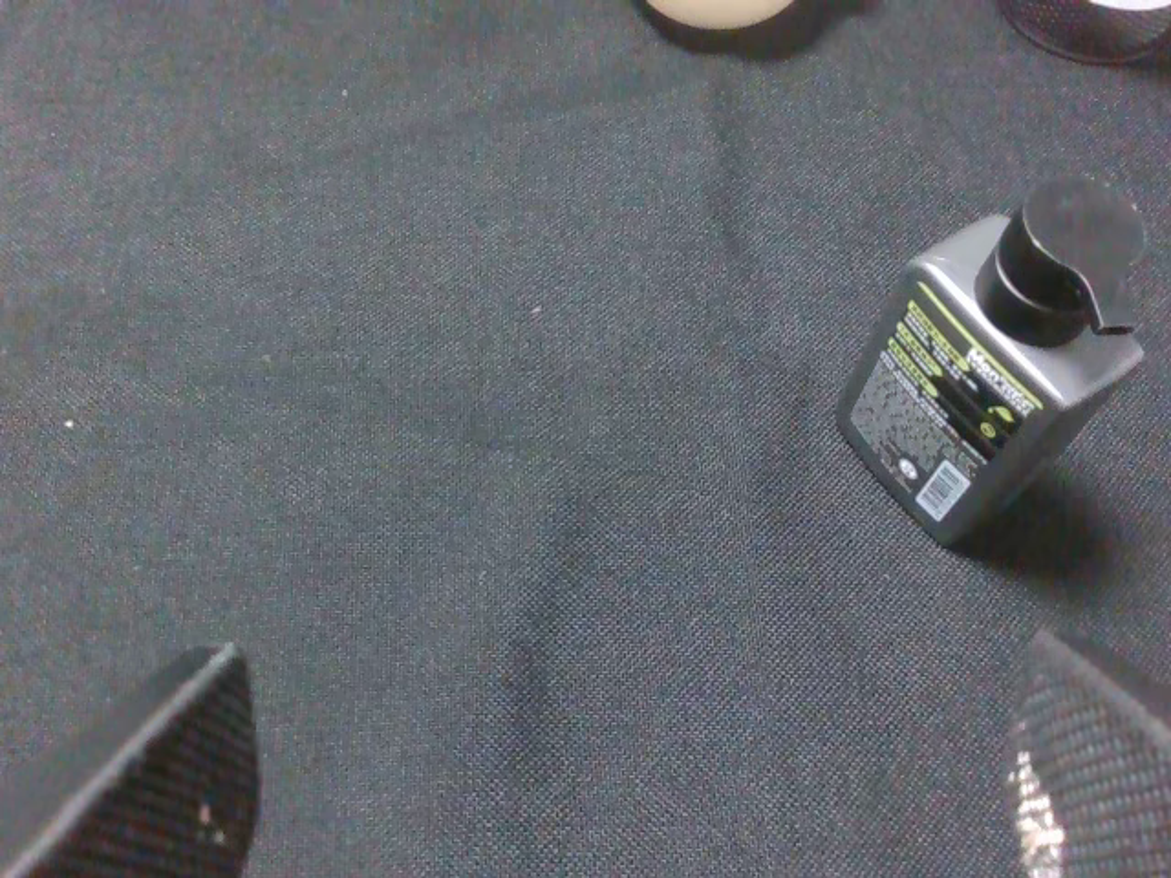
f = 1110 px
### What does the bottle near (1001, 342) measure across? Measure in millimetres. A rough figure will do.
About 65 mm

